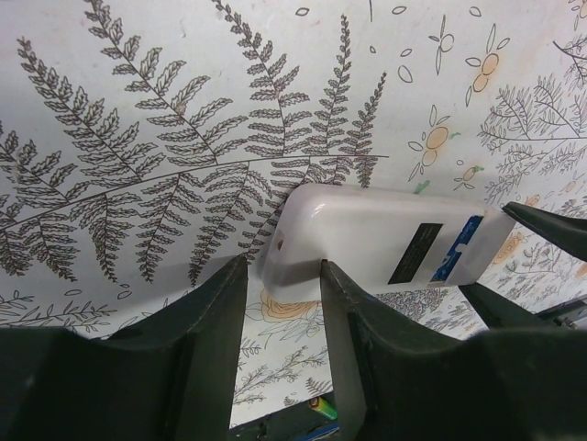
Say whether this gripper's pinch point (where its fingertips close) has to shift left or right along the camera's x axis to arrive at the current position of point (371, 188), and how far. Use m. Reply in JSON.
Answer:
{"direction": "right", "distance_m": 0.040}

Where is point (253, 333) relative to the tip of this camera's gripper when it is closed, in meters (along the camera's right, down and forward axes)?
(-0.015, 0.038, 0.034)

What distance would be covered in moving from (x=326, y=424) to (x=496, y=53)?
0.980 ft

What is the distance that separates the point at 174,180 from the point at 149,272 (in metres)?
0.038

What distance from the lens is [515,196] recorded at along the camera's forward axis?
233 mm

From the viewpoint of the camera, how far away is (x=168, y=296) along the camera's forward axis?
0.470 ft

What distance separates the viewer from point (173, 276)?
0.139 m

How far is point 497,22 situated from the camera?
0.143 m

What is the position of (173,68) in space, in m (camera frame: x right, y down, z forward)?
(-0.031, -0.043, 0.099)

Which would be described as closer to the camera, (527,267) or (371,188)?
(371,188)

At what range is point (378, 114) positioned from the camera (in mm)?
141

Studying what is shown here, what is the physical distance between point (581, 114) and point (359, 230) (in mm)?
175

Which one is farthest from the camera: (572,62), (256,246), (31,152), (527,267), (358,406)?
(527,267)

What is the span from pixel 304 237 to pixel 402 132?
0.063 metres

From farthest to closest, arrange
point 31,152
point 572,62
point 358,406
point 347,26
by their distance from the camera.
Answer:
point 572,62 → point 347,26 → point 31,152 → point 358,406

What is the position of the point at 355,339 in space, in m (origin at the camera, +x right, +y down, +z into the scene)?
(0.015, 0.024, 0.075)

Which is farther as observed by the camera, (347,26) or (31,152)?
(347,26)

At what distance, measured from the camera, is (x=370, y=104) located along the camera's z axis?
13.7 centimetres

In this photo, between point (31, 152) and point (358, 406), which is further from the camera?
point (31, 152)

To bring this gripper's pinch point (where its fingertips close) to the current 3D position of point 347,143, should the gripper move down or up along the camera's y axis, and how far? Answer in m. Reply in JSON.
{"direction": "up", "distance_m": 0.050}

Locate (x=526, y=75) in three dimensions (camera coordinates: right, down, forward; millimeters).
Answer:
(116, -71, 171)

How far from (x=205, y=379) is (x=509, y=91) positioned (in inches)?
7.21

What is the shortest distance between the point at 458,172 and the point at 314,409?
0.196 metres

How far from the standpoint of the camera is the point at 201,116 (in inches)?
4.32

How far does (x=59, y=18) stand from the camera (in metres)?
0.082

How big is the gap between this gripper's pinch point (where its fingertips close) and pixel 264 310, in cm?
3.9

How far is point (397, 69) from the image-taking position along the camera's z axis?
134mm
